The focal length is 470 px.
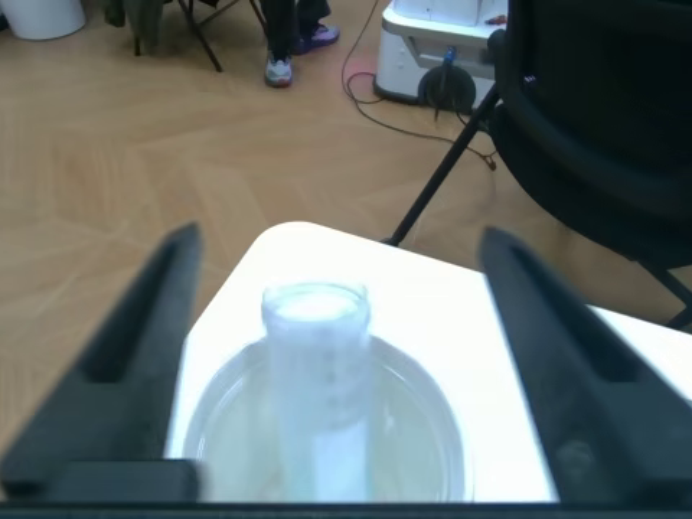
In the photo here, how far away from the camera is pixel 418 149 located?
1606mm

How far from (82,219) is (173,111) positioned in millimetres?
611

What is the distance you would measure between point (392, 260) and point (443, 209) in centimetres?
114.9

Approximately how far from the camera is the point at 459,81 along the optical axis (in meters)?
1.68

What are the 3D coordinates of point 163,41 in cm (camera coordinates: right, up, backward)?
(-85.1, 102.0, -209.0)

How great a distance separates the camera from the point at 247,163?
4.922ft

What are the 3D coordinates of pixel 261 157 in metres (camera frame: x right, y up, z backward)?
(-0.282, 0.338, -1.529)

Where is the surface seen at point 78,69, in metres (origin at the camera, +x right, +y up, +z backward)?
(-1.141, 0.811, -1.876)

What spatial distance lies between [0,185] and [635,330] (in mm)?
1677

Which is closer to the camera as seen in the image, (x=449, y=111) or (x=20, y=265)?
(x=20, y=265)

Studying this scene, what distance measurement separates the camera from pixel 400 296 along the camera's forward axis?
270 millimetres

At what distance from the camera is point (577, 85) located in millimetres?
707

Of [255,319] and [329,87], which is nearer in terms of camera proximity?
[255,319]

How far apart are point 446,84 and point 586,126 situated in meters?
1.06

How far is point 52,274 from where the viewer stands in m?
1.14

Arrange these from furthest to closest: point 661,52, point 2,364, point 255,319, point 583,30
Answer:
1. point 2,364
2. point 583,30
3. point 661,52
4. point 255,319

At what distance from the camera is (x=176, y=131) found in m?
1.60

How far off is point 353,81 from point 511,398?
1852 mm

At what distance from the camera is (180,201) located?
1.36m

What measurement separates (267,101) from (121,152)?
0.58m

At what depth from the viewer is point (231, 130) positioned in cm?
162.7

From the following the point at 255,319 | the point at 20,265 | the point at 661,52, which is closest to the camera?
the point at 255,319

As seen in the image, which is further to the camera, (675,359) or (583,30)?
(583,30)
